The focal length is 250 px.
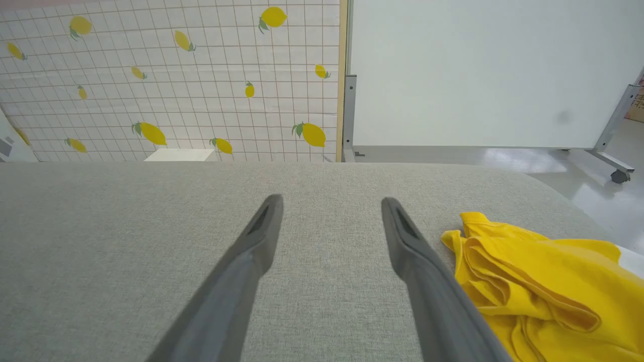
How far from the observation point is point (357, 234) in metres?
0.253

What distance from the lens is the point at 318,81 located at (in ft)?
2.543

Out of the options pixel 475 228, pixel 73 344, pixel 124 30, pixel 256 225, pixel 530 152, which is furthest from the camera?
pixel 530 152

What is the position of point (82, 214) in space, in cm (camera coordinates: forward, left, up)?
(27.5, 27.7, -3.8)

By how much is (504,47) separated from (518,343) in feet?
3.324

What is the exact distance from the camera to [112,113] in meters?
0.840

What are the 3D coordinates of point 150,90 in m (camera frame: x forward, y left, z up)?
(0.795, 0.562, 0.298)

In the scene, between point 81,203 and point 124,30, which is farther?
point 124,30

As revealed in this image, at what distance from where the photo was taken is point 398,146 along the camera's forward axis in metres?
1.063

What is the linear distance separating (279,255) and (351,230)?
0.078m

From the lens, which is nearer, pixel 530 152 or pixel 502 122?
pixel 502 122

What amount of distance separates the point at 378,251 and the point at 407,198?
4.11 inches

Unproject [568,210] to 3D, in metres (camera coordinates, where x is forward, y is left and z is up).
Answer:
(0.305, -0.314, -0.037)

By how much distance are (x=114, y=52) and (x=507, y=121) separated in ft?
4.634

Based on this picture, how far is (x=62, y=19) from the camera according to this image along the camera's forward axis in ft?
2.204

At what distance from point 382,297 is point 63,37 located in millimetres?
1111

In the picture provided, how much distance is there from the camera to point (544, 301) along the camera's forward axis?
0.159m

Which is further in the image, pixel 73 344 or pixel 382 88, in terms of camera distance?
pixel 382 88

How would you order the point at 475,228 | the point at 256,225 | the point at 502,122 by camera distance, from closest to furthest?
the point at 256,225
the point at 475,228
the point at 502,122

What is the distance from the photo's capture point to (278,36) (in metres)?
0.707

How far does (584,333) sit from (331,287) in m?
0.160

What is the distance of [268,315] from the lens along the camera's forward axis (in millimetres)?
183

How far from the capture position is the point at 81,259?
0.725 ft
